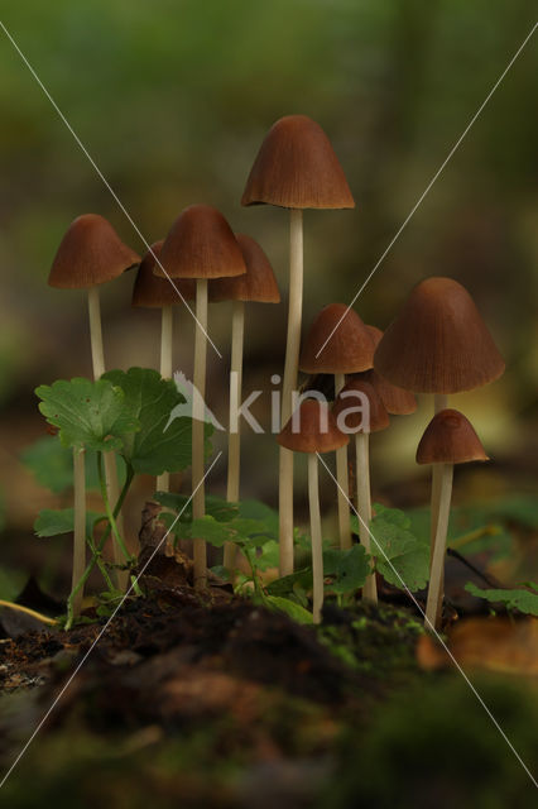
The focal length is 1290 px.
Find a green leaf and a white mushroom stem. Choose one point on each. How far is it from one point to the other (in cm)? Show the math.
Green leaf: at (154, 422), depth ≈ 30.2 cm
White mushroom stem: at (289, 386), depth ≈ 29.9 cm
Gap across the image ≈ 3.3 cm
Depth gap = 30.2 - 29.9 = 0.3 cm
Distance = √(gap across the image² + depth gap²) = √(3.3² + 0.3²) = 3.3 cm
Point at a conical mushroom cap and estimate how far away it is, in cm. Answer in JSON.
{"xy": [438, 343], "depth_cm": 27.0}
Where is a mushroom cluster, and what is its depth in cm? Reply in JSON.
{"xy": [326, 350], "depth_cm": 29.1}
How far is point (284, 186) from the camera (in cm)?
28.2
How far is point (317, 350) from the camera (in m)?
0.293
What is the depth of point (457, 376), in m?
0.270
